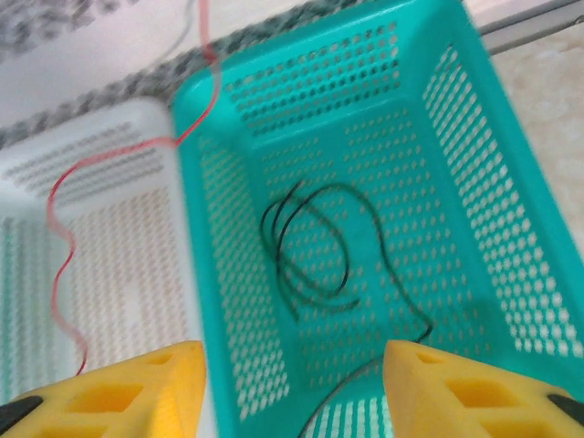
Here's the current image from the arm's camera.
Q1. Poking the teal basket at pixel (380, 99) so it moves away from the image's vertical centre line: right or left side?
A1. left

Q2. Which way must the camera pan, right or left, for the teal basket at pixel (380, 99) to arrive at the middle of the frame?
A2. right

